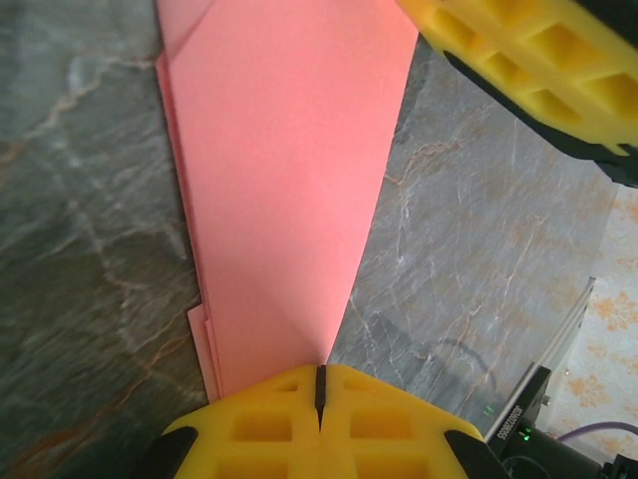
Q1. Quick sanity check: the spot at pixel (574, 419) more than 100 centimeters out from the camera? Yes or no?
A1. no

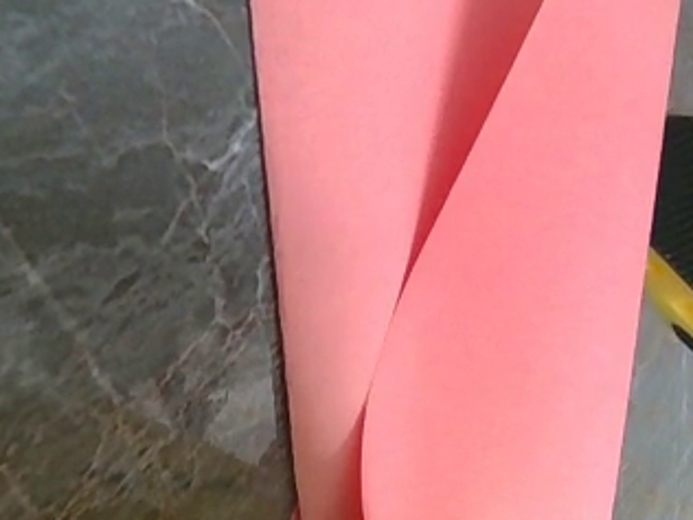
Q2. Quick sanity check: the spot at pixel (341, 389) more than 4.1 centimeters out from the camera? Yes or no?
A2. yes

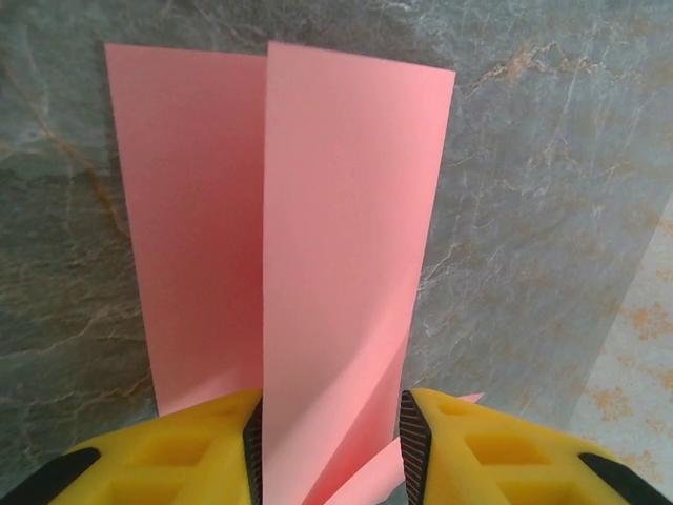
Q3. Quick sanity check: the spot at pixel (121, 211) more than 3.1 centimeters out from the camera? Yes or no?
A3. yes

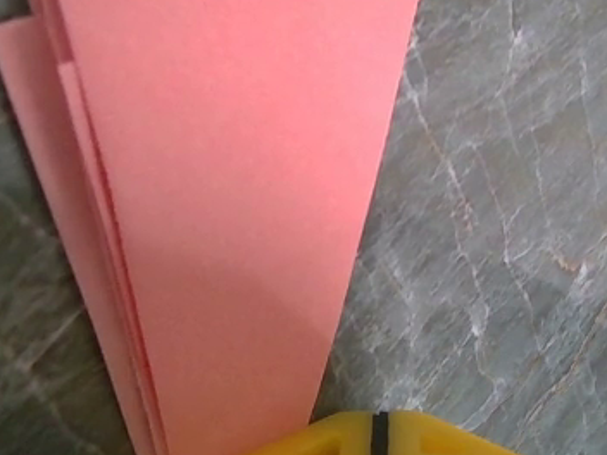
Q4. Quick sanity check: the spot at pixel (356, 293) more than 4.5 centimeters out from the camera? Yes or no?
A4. yes

